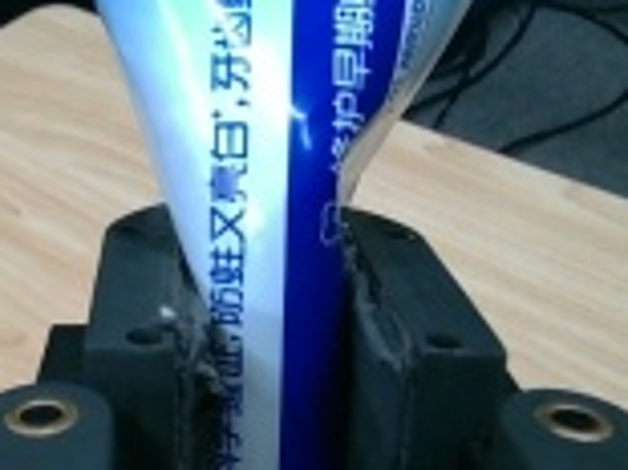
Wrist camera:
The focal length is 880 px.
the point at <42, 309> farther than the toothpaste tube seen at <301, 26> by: 31.8 cm
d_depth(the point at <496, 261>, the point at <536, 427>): 34.0 cm
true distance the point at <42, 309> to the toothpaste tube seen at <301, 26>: 34.6 cm
